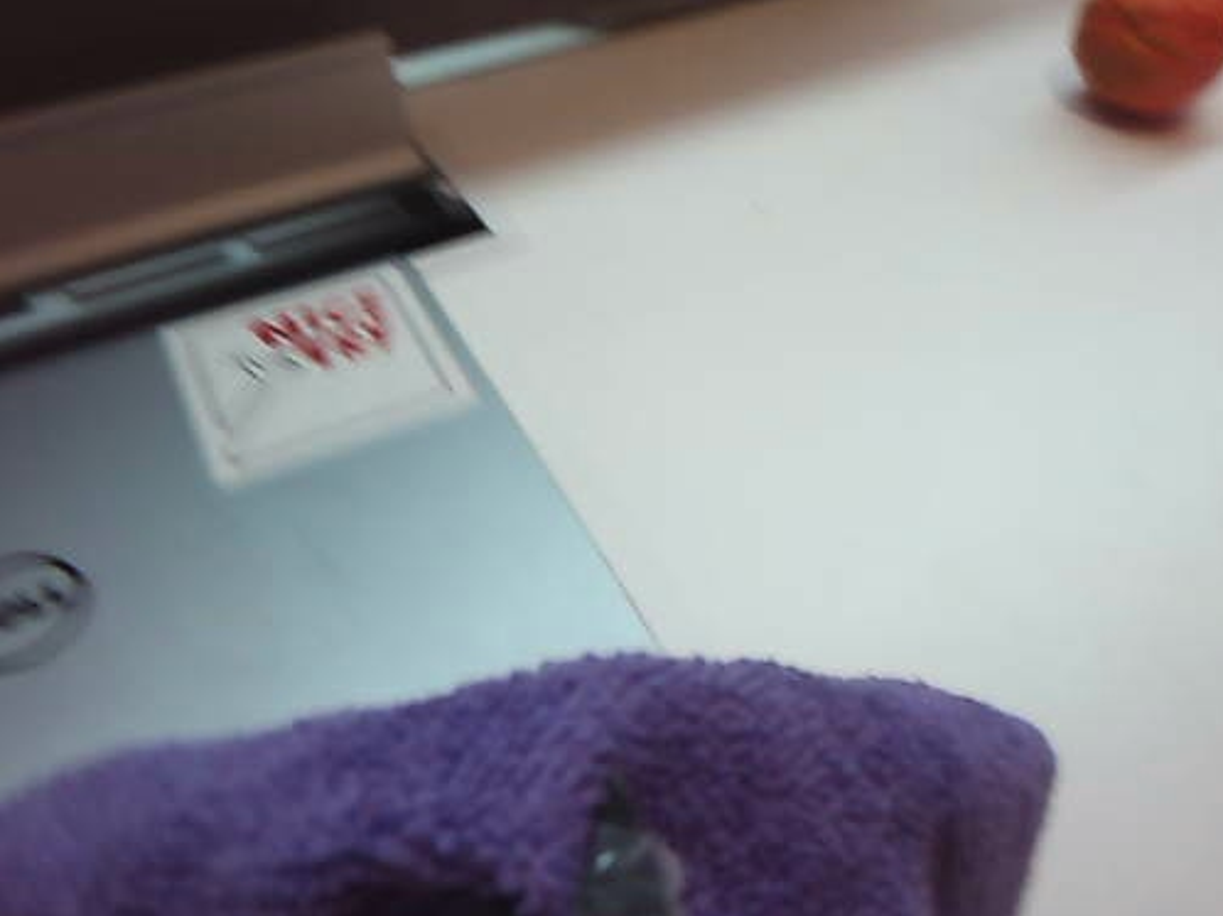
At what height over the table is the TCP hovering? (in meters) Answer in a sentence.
The drop is 0.208 m.
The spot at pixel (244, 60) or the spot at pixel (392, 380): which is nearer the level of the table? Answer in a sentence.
The spot at pixel (392, 380) is lower.
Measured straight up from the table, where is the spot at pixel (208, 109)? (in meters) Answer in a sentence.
Its height is 0.041 m.
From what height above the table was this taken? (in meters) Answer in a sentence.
The camera is at 0.300 m.
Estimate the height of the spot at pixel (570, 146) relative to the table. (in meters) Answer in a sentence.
Its height is 0.000 m.
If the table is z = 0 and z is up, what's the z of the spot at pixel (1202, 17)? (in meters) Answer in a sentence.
Its height is 0.061 m.
